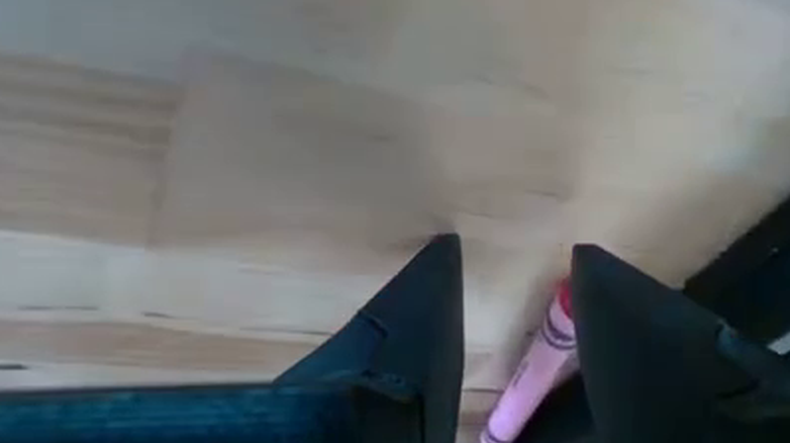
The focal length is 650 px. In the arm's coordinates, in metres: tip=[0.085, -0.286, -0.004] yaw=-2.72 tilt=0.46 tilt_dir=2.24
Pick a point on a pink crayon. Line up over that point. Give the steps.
Pink crayon: pixel (551, 347)
Where the gripper would land: (530, 232)
Gap right in the picture ≈ 0.005 m
Gap up in the picture ≈ -0.032 m
Picture right, in the arm's axes = (cos(yaw), sin(yaw)) = (cos(-2.72), sin(-2.72)) = (-0.912, -0.409)
Picture up, in the arm's axes = (-sin(yaw), cos(yaw)) = (0.409, -0.912)
Move = gap right · picture right + gap up · picture up = 0.005 · (-0.912, -0.409) + (-0.032) · (0.409, -0.912) = (-0.018, 0.027) m
Goal = tip + move = (0.085, -0.286) + (-0.018, 0.027) = (0.067, -0.259) m
Length of the move = √((-0.018)² + 0.027²) = 0.032 m
Lined up to begin with (within 0.02 m)? 0.032 ≥ 0.02, so no
